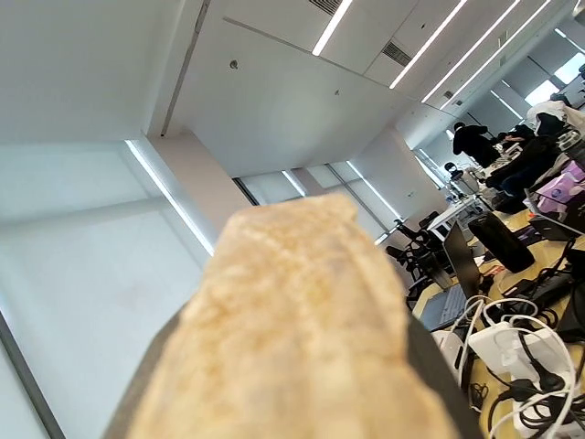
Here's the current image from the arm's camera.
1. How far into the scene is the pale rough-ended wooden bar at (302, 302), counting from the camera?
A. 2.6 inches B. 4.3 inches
A
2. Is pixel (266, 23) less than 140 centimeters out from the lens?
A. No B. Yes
A
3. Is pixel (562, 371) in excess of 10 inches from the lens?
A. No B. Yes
B
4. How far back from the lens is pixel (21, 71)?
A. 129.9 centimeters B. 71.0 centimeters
A
